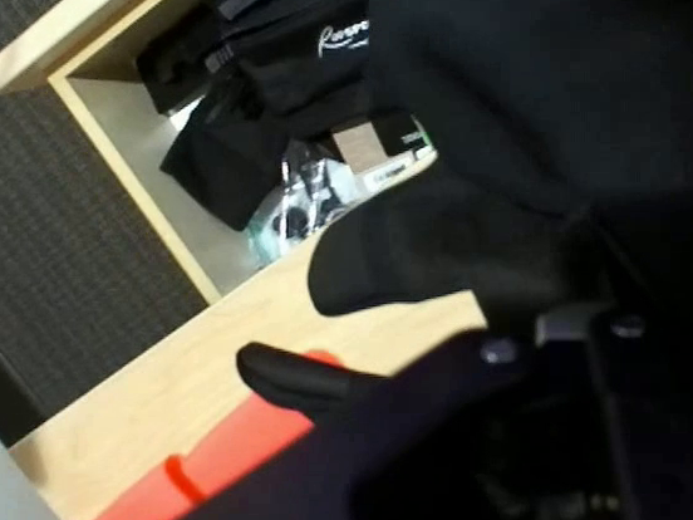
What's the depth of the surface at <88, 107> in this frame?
Somewhere near 68.4 centimeters.
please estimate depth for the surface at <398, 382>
About 11.6 centimeters.
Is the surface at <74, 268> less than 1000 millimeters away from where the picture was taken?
no
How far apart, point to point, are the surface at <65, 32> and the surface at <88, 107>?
About 6.8 centimeters apart.
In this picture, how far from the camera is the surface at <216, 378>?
Its depth is about 55.3 centimeters.
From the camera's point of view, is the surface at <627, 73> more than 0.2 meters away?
no
